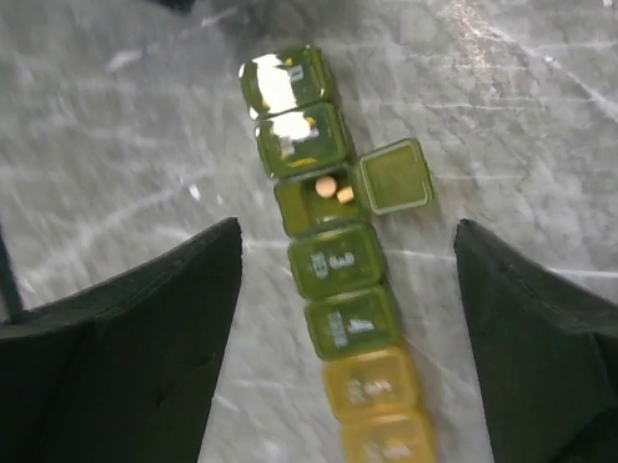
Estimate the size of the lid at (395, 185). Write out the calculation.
Physical span: about 2.7 cm
Endpoints: (383, 147), (403, 208)
Apparent span = sqrt((403 - 383)^2 + (208 - 147)^2) = 64 px
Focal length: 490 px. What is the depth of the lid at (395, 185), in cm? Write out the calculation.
Distance = focal length * physical span / apparent span = 490 * 2.7 / 64 = 20.7 cm
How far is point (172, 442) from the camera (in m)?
0.095
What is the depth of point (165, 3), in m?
0.190
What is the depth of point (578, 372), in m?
0.062
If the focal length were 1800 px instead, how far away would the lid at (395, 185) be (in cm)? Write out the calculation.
Distance = focal length * physical span / apparent span = 1800 * 2.7 / 64 = 75.9 cm
